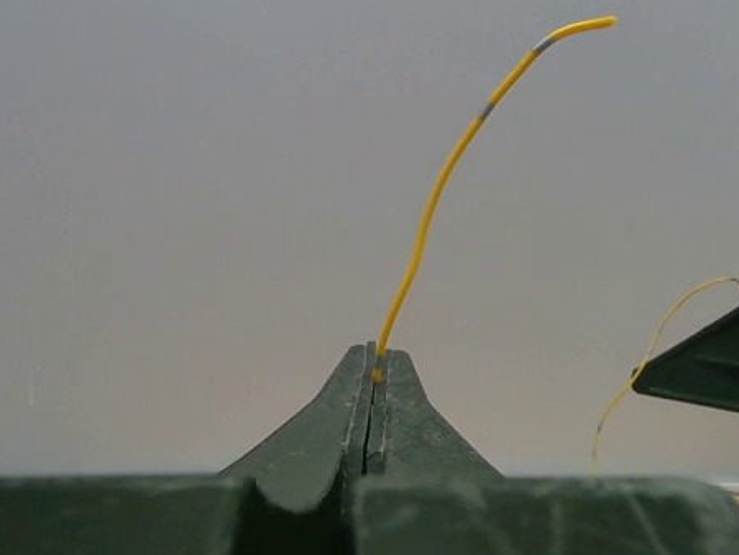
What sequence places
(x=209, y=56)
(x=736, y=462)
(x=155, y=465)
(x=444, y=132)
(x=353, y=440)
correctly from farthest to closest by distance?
(x=736, y=462) → (x=155, y=465) → (x=444, y=132) → (x=209, y=56) → (x=353, y=440)

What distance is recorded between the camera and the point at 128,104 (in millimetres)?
583

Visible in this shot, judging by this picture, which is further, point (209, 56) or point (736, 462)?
point (736, 462)

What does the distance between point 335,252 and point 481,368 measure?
0.702 ft

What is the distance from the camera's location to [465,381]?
28.19 inches

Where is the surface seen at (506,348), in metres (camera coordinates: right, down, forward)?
(0.154, 0.080, 0.711)

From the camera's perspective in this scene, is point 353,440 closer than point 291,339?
Yes

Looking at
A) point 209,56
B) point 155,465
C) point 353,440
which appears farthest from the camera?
point 155,465

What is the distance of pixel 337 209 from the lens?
63.7 centimetres

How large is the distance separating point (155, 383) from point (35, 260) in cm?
16.3

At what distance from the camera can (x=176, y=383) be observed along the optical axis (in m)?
0.668

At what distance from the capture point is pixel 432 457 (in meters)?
0.083

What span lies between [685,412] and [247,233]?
570 mm

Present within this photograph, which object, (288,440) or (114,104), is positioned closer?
(288,440)

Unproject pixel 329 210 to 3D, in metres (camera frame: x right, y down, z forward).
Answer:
(-0.039, -0.065, 0.637)

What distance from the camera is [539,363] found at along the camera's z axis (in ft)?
2.372

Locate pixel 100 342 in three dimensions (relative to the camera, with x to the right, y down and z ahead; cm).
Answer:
(-26.4, 6.4, 64.5)

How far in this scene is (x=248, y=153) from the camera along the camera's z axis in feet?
2.001

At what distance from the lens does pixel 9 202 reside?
593 millimetres

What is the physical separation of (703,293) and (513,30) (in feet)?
1.236

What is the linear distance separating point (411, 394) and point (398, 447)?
0.025 metres

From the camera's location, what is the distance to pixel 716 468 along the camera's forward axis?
80.4cm

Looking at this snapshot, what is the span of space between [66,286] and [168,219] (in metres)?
0.117
